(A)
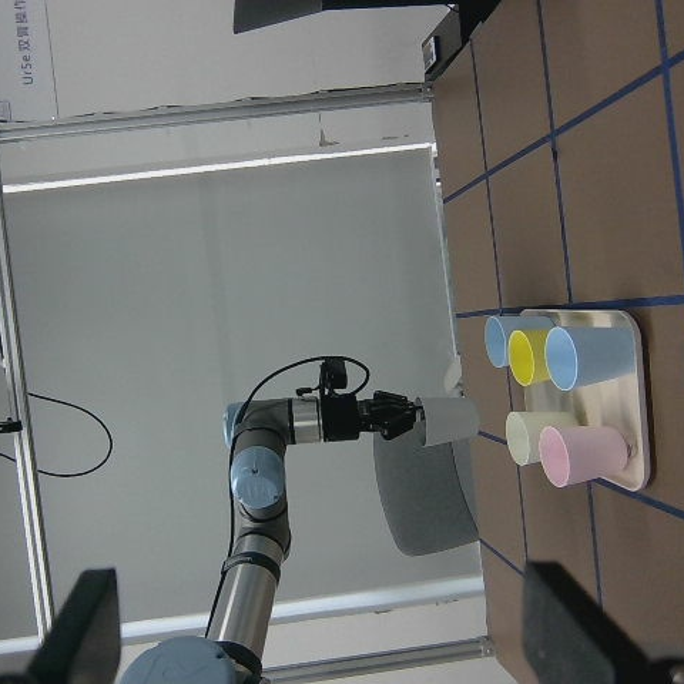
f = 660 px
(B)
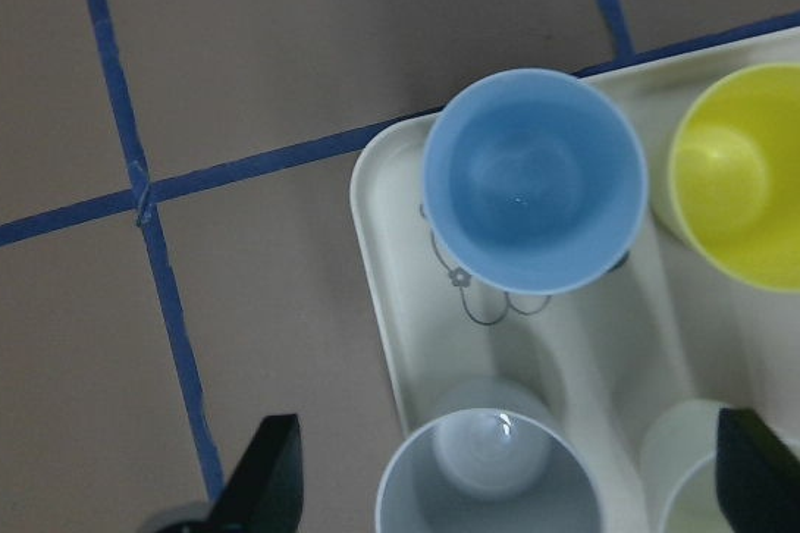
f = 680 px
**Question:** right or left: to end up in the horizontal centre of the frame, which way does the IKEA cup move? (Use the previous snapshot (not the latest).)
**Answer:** left

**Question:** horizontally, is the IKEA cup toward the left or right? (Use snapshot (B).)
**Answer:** right

